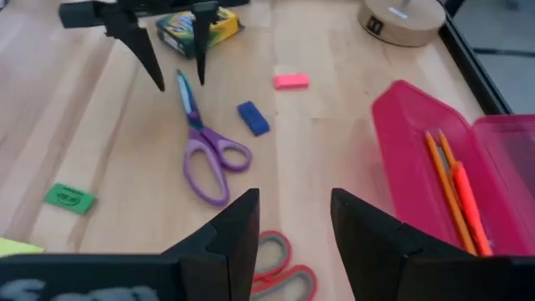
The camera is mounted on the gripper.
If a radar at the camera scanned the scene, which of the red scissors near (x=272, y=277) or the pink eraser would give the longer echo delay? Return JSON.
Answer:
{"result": "the pink eraser"}
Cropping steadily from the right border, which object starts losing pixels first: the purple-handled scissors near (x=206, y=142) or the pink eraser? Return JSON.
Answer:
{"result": "the pink eraser"}
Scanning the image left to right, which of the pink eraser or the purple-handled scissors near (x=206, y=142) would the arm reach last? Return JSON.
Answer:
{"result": "the pink eraser"}
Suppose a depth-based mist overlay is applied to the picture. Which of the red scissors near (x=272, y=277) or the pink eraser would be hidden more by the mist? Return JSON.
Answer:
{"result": "the pink eraser"}
